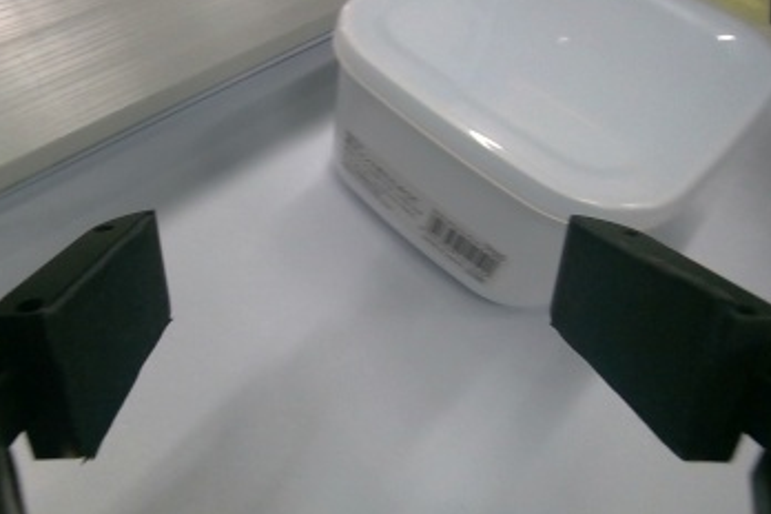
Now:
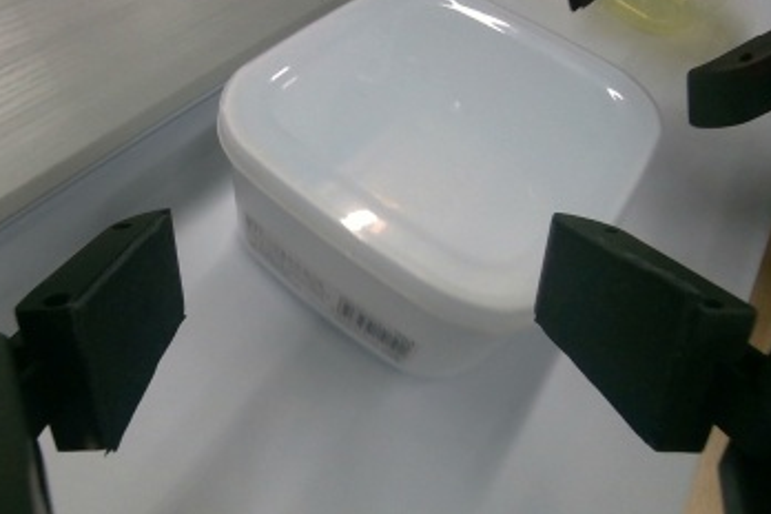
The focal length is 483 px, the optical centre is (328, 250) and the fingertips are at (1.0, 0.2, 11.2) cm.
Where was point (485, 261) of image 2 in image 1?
[590, 165]
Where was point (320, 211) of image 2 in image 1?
[428, 108]
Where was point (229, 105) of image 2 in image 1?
[346, 16]
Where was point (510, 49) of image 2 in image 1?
out of view
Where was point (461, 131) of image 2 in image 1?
[568, 64]
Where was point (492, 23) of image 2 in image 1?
out of view
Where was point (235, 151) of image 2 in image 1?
[348, 56]
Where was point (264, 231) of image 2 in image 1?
[364, 146]
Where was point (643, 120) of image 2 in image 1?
[759, 63]
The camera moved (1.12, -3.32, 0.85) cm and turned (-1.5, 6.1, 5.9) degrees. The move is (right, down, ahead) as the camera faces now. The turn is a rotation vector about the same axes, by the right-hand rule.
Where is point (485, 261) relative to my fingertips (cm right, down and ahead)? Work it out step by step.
Match in image 1: (590, 165)
Lens distortion: small
With the camera's turn undone = (590, 165) rotated by (1.5, -6.1, -5.9) degrees = (518, 134)
Parallax in y = 134 - 261 = -127 px
Pixels from centre = 134 - 250 = -116 px
Depth = (focal length * move down - pixels from centre * move ahead) / parallax = (483 * (-3.32) - (-116) * 0.85) / (-127) = (-1603.56 - (-98.6)) / (-127) = -1504.96 / (-127) = 11.9 cm
Right of the camera = (x - centre x) * depth / focal length = (485 - 328) * 11.9 / 483 = 3.9 cm
Down from the camera = (y - centre y) * depth / focal length = (261 - 250) * 11.9 / 483 = 0.3 cm
Offset = (right, down, depth) - fingertips = (3.9, 0.3, 11.9) - (1.0, 0.2, 11.2) = (2.9, 0.1, 0.7) cm
Between the fingers? maybe
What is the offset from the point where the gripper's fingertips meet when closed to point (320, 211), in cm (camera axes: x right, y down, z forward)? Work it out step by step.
Match in image 1: (428, 108)
Lens distortion: small
With the camera's turn undone = (428, 108) rotated by (1.5, -6.1, -5.9) degrees = (360, 89)
Parallax in y = 89 - 211 = -122 px
Pixels from centre = 89 - 250 = -161 px
Depth = (focal length * move down - pixels from centre * move ahead) / parallax = (483 * (-3.32) - (-161) * 0.85) / (-122) = (-1603.56 - (-136.85)) / (-122) = -1466.71 / (-122) = 12.0 cm
Right of the camera = (x - centre x) * depth / focal length = (320 - 328) * 12.0 / 483 = -0.2 cm
Down from the camera = (y - centre y) * depth / focal length = (211 - 250) * 12.0 / 483 = -1.0 cm
Offset = (right, down, depth) - fingertips = (-0.2, -1.0, 12.0) - (1.0, 0.2, 11.2) = (-1.2, -1.2, 0.8) cm
Between the fingers? maybe
